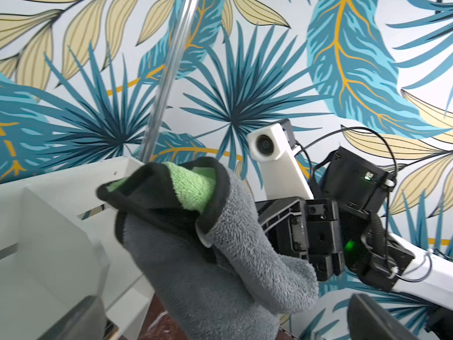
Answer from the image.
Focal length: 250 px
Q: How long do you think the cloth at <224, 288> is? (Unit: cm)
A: 15.1 cm
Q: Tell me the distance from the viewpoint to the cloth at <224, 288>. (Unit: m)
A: 0.178 m
